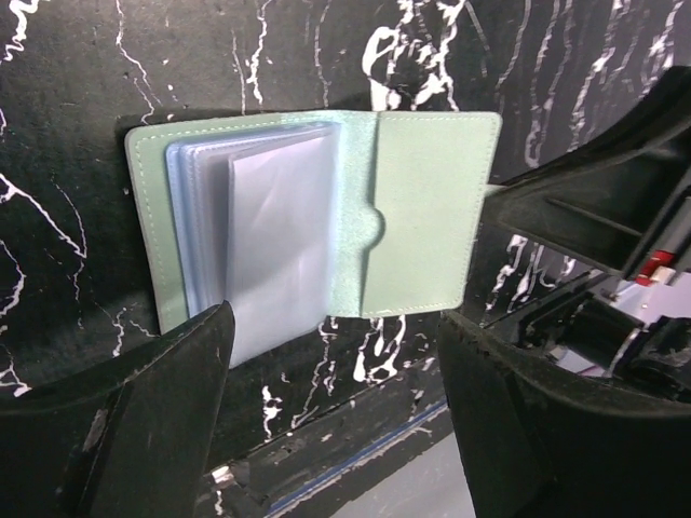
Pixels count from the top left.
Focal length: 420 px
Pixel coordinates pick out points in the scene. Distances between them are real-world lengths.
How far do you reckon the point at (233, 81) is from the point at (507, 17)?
Just about 15.3 cm.

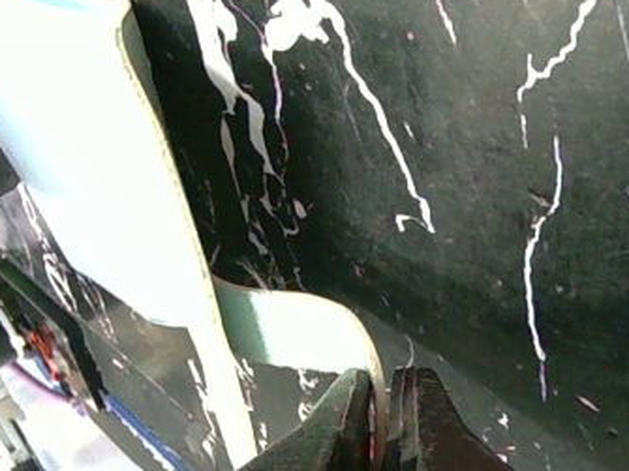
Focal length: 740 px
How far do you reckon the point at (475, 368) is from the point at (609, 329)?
Just about 3.9 cm.

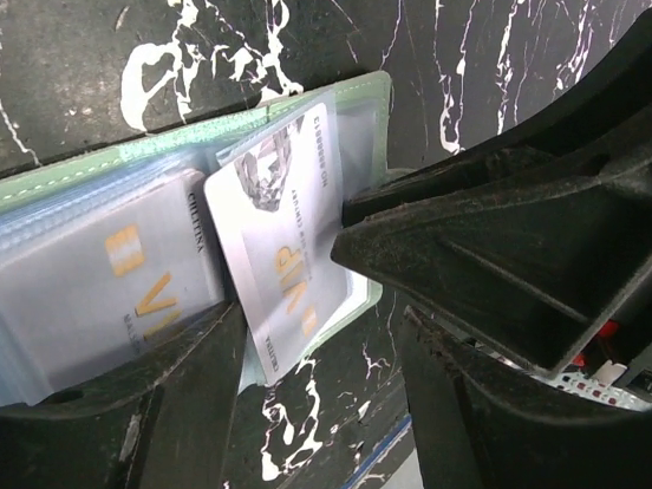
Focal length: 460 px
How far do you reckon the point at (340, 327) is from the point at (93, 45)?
Just about 14.6 cm.

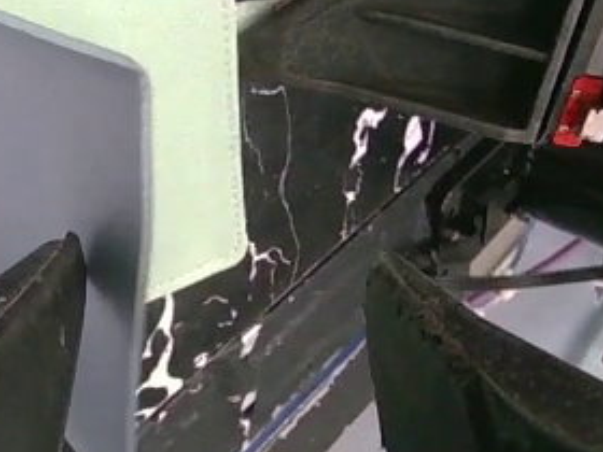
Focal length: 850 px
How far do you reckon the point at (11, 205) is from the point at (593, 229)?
Just about 35.4 cm.

